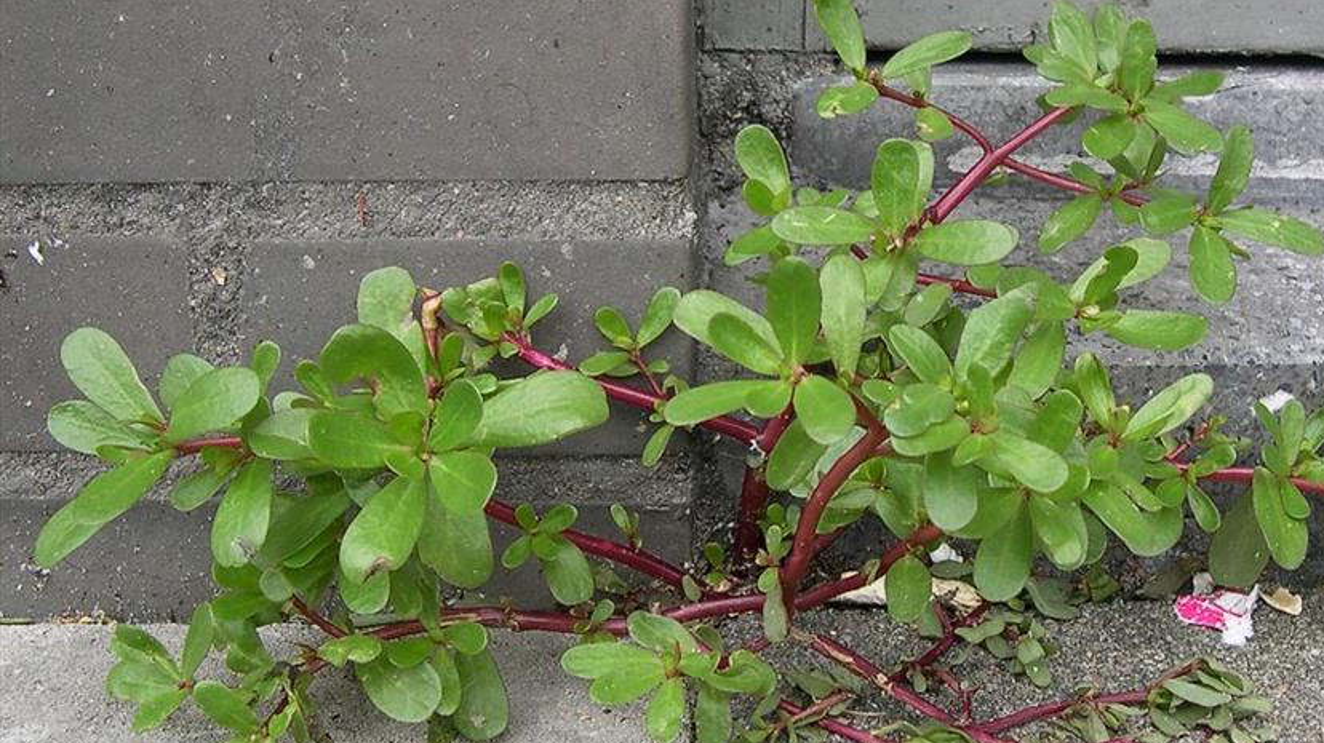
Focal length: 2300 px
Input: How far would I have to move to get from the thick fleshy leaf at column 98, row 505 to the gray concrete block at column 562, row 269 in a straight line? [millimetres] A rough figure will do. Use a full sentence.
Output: The segment joining the thick fleshy leaf at column 98, row 505 and the gray concrete block at column 562, row 269 has a length of 119mm.
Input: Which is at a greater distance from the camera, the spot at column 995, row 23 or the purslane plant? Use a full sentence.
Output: Of the spot at column 995, row 23 and the purslane plant, the one sitting further away is the spot at column 995, row 23.
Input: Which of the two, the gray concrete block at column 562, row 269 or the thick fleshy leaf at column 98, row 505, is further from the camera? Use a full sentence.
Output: Between the gray concrete block at column 562, row 269 and the thick fleshy leaf at column 98, row 505, the object deeper in the scene is the gray concrete block.
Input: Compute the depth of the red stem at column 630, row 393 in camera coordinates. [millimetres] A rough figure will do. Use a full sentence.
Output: The red stem at column 630, row 393 is at a depth of 498mm.
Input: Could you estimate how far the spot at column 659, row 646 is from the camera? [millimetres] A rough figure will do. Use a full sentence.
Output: From the look of it, the spot at column 659, row 646 is 451mm from the camera.
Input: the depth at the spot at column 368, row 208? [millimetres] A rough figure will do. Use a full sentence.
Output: The z-distance from the camera to the spot at column 368, row 208 is 506mm.
